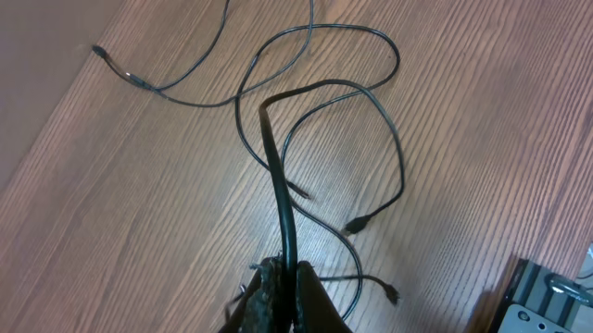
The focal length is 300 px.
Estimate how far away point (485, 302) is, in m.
0.356
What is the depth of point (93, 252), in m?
0.462
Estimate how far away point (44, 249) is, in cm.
47.9
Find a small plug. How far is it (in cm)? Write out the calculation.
Location: (355, 226)
Opposite edges: (344, 233), (369, 216)
Size in pixels = √((369 − 344)² + (233 − 216)²) = 30 px
Physical size ≈ 4.1 cm
Distance from the camera = focal length × physical size ÷ size in pixels = 300 × 4.1 ÷ 30 = 41.0 cm
